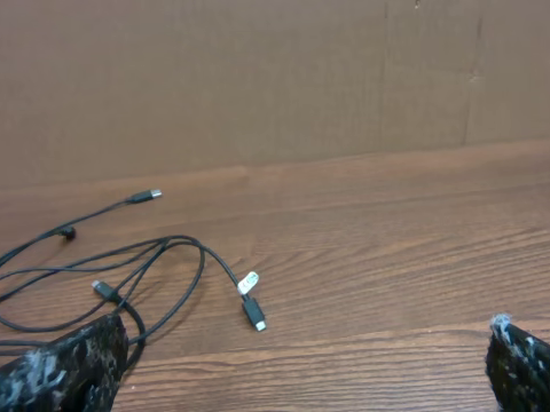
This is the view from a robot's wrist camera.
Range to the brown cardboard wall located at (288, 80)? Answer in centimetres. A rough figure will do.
56 cm
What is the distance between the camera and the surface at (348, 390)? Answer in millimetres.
258 mm
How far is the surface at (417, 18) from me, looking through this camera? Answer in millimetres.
520 mm
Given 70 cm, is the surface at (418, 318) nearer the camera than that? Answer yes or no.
yes
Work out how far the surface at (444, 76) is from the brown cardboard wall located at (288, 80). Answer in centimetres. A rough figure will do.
24 cm
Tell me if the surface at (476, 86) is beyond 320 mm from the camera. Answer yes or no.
yes
